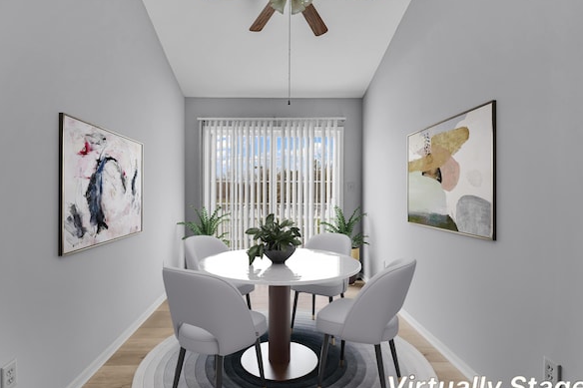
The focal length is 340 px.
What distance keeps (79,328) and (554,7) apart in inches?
123

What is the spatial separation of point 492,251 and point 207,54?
3426 mm

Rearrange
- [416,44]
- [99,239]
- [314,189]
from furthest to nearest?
[314,189]
[416,44]
[99,239]

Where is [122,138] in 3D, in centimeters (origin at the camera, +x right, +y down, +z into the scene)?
(-137, -45, 274)

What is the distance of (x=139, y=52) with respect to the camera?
10.2ft

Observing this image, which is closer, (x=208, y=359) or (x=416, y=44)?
(x=208, y=359)

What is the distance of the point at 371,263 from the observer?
14.4 feet

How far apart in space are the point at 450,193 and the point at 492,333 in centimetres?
95

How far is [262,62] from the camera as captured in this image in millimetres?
3999

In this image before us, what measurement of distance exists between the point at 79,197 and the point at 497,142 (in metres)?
2.58

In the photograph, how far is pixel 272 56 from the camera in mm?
3900

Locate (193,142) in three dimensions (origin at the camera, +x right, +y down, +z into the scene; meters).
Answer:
(-1.38, -0.73, 4.76)

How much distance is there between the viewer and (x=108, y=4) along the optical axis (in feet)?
8.24

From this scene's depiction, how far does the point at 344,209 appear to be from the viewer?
189 inches

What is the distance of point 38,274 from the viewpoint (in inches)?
70.1

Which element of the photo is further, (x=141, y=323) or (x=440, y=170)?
(x=141, y=323)

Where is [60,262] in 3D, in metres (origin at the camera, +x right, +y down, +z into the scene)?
(-1.35, 0.40, 1.97)

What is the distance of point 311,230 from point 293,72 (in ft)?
6.98

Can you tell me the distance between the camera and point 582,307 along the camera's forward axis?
1426 millimetres

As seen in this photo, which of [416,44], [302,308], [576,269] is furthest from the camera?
[302,308]

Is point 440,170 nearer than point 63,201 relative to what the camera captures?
No

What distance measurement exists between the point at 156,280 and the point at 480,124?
334cm

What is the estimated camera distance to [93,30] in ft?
7.56
